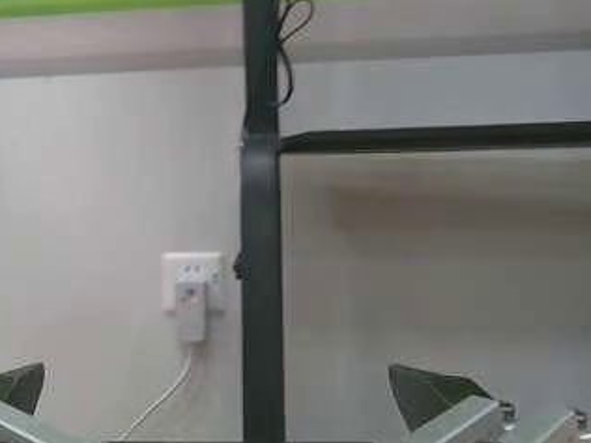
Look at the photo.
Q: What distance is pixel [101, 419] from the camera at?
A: approximately 103.7 centimetres
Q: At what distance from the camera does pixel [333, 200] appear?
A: approximately 102.5 centimetres
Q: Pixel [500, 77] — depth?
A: approximately 102.1 centimetres
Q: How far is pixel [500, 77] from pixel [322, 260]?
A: approximately 33.9 centimetres
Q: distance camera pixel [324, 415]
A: approximately 105.0 centimetres
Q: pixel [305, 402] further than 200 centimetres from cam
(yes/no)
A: no
